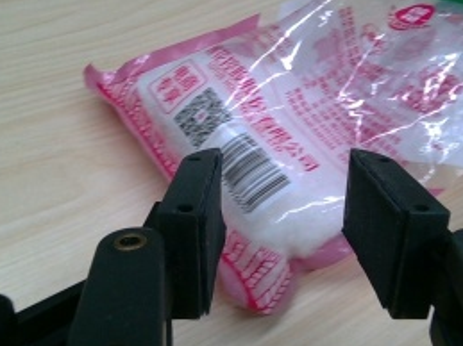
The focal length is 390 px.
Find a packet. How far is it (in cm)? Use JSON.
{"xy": [403, 72], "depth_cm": 19.1}
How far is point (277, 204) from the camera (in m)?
0.15
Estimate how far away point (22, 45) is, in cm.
23.1
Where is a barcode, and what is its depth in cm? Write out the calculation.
Location: (254, 179)
Edges: (227, 142), (267, 197)
Size in pixels = √((267 - 227)² + (197 - 142)²) = 68 px
True size ≈ 2.8 cm
Distance = focal length · true size / size in pixels = 390 · 2.8 / 68 = 16.1 cm
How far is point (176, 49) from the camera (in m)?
0.21
